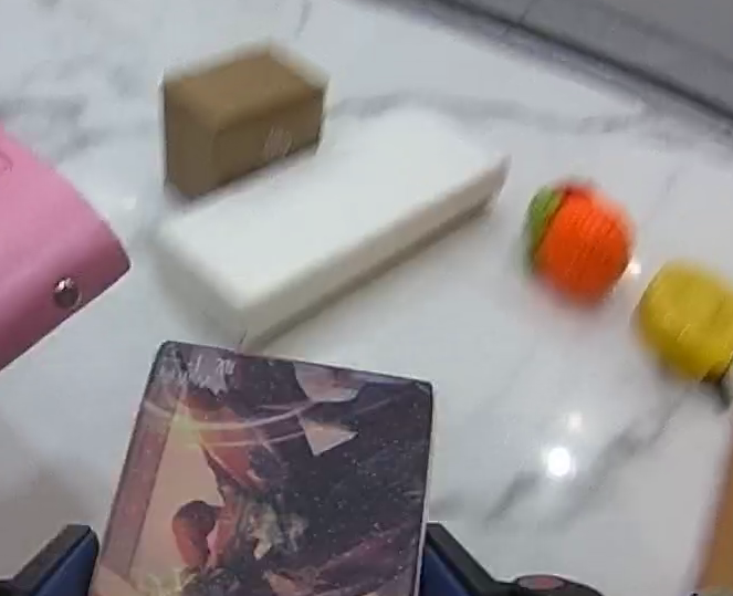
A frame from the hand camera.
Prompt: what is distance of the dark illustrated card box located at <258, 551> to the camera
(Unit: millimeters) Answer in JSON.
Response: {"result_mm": 121}

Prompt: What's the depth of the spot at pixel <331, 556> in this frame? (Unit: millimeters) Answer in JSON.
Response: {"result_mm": 122}

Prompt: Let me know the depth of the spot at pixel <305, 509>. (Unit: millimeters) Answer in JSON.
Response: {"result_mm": 126}

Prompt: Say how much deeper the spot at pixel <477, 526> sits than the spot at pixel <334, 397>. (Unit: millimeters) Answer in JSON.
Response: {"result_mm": 142}

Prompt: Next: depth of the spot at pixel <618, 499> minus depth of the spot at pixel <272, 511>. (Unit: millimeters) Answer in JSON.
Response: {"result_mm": 162}

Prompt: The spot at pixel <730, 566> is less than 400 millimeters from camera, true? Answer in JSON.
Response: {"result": true}

